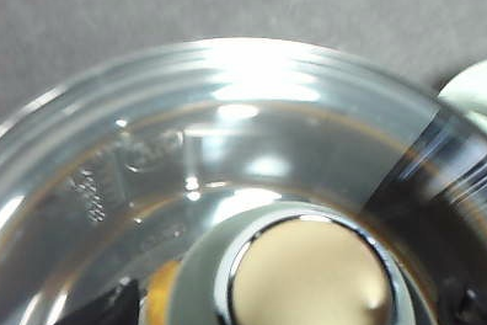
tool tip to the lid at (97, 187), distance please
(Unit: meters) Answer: 0.127
